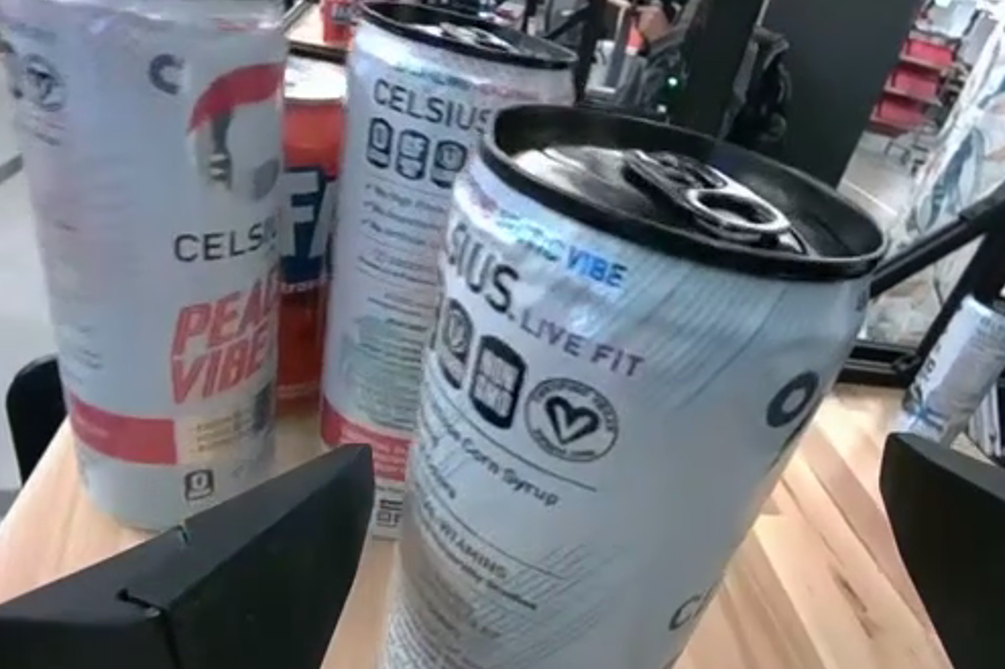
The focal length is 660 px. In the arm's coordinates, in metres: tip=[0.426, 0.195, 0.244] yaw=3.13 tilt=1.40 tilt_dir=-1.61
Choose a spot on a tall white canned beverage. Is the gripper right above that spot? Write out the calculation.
Tall white canned beverage: pixel (147, 66)
Spot straight below the gripper: (616, 473)
Error right in the picture: about -0.102 m
Error up in the picture: about 0.059 m
Picture right, in the arm's axes = (cos(yaw), sin(yaw)) = (cos(3.13), sin(3.13)) = (-1.000, 0.012)
Picture up, in the arm's axes = (-sin(yaw), cos(yaw)) = (-0.012, -1.000)
Move = error right * picture right + error up * picture up = -0.102 * (-1.000, 0.012) + 0.059 * (-0.012, -1.000) = (0.101, -0.060) m
Target = tip + move = (0.426, 0.195) + (0.101, -0.060) = (0.527, 0.135) m
Length of the move = sqrt(0.101^2 + (-0.060)^2) = 0.117 m
Lined up (within 0.02 m)? 0.117 >= 0.02, so no
